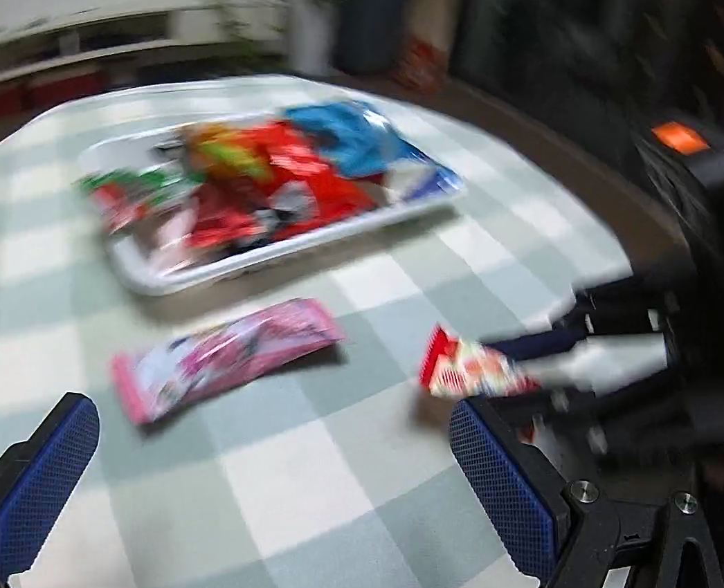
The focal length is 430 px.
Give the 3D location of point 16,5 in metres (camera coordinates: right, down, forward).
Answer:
(-1.523, -1.374, 1.153)

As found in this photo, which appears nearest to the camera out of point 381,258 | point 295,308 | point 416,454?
point 416,454

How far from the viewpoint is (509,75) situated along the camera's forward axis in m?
2.447

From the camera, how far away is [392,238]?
32.6 centimetres

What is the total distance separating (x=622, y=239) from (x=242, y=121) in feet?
5.644

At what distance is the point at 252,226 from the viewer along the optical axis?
0.256 meters

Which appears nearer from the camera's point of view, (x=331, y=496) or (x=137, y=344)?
(x=331, y=496)

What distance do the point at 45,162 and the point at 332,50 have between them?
2.190 meters

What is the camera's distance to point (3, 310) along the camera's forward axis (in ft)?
0.659

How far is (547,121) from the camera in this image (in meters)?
2.368

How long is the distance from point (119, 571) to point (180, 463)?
60 mm

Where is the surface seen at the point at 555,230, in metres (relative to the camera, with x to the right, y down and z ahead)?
(0.193, -0.059, 0.388)

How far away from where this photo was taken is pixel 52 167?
31.8cm

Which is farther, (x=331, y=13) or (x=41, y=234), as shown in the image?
(x=331, y=13)

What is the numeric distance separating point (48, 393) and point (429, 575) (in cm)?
21.0

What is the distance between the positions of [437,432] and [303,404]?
7.2 centimetres

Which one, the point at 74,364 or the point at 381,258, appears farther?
the point at 381,258

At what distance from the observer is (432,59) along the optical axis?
2.096 meters

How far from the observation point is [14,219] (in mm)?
260

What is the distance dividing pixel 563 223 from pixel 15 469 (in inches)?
17.75

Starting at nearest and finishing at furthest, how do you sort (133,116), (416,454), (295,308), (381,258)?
(416,454), (295,308), (381,258), (133,116)

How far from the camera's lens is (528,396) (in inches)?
6.70

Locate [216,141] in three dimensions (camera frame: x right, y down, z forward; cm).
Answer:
(-8.9, -9.7, 24.7)
